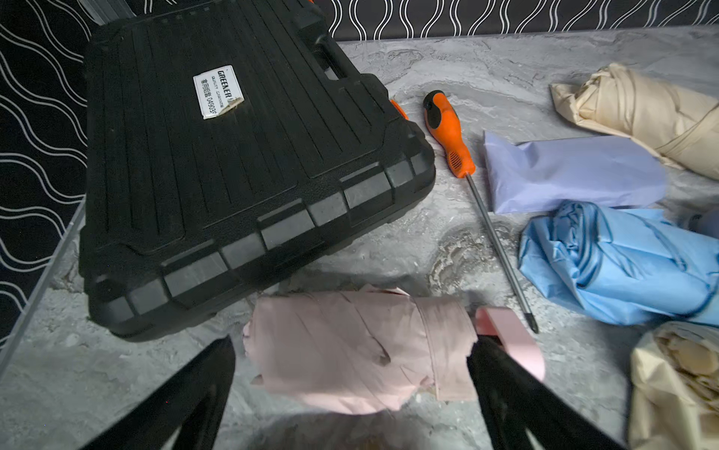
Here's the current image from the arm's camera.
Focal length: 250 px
Q1. What distance separates the pink umbrella at (x=358, y=350) from point (x=530, y=221)?
A1. 0.218 meters.

Q2. How far away from the viewer does the pink umbrella at (x=358, y=350) sit?
A2. 0.154 meters.

Q3. If I'm looking through this camera, how far away is point (x=530, y=221)?
A3. 0.258 meters.

Q4. What distance is there between point (x=479, y=105) and point (x=130, y=317)?
A4. 0.406 meters.

